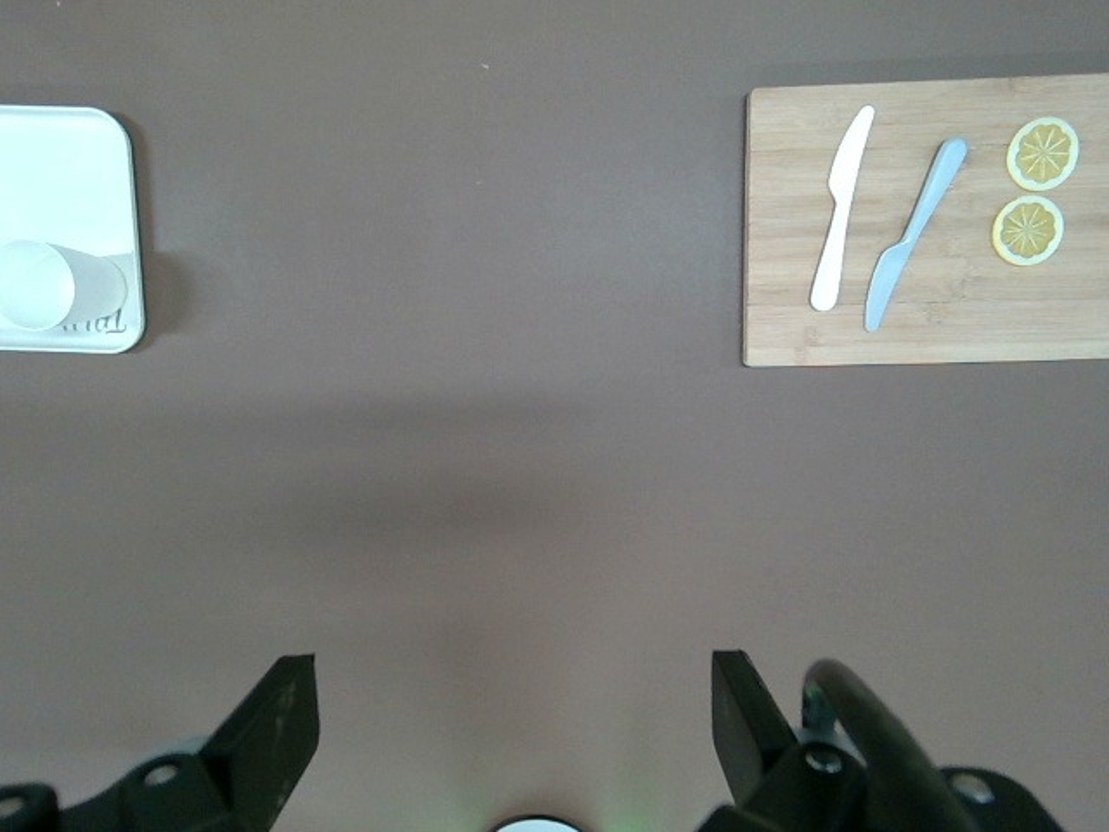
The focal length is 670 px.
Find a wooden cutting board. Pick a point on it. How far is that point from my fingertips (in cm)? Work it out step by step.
Where the fingertips would meet: pixel (514, 662), depth ~ 16.4 cm
Wooden cutting board: pixel (780, 227), depth ~ 59.0 cm
Forward = object depth - fingertip depth = 59.0 - 16.4 = 42.6 cm
Right of the fingertips ~ 20.7 cm
Down from the fingertips ~ -22.8 cm
Distance = sqrt(forward**2 + right**2 + down**2) = sqrt(42.6**2 + 20.7**2 + (-22.8)**2) = 52.6 cm
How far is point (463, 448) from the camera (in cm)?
64.6
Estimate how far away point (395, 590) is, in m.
0.672
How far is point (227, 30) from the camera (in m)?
0.591
